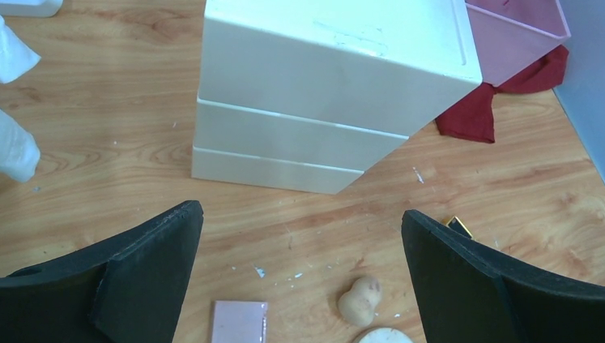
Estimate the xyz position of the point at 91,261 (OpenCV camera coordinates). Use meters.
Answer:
(-0.050, 0.021, 0.082)

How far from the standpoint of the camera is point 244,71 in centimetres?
21.1

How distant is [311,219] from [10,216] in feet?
0.96

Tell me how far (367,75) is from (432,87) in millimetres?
44

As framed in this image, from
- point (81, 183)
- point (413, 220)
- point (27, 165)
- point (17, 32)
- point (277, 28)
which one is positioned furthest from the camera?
point (17, 32)

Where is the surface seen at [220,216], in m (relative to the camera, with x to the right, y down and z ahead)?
(-0.088, 0.049, 0.378)

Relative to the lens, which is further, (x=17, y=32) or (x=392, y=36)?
(x=17, y=32)

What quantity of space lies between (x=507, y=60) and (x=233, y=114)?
0.25 meters

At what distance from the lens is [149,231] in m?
0.11

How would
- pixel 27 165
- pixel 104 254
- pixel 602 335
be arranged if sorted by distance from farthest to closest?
pixel 27 165, pixel 104 254, pixel 602 335

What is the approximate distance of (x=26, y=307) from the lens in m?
0.06

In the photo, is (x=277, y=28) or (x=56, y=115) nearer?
(x=277, y=28)

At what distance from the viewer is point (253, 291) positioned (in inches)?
14.19

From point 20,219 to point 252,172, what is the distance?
0.22 m

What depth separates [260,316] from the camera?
0.34m

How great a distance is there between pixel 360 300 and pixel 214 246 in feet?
0.53

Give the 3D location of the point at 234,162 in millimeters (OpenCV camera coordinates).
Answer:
(-66, -9, 338)

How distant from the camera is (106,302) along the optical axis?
0.08 meters

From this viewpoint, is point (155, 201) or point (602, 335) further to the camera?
point (155, 201)

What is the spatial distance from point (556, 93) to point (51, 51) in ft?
2.88

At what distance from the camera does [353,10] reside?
0.675 feet

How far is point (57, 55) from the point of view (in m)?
0.39

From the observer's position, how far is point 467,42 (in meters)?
0.22
